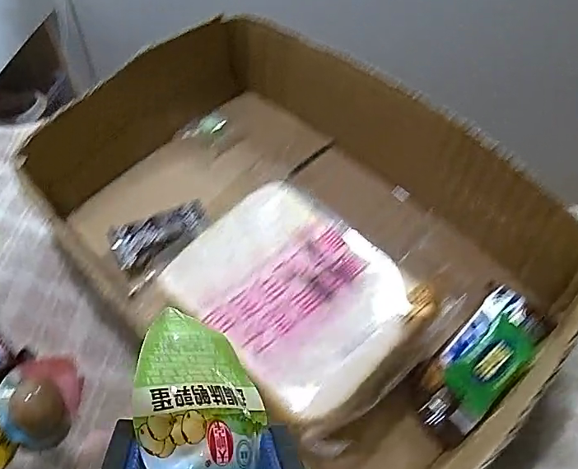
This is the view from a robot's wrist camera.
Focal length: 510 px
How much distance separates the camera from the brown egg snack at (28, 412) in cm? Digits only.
20.1

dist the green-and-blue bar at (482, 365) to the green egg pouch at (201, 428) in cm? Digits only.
13.7

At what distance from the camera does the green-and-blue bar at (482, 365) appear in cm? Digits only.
19.5

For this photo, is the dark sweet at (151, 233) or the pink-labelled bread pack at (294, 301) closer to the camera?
pink-labelled bread pack

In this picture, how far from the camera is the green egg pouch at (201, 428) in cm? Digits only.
10.2

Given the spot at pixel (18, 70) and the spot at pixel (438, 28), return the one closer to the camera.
spot at pixel (438, 28)

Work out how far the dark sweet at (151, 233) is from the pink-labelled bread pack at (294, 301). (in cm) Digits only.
9.4

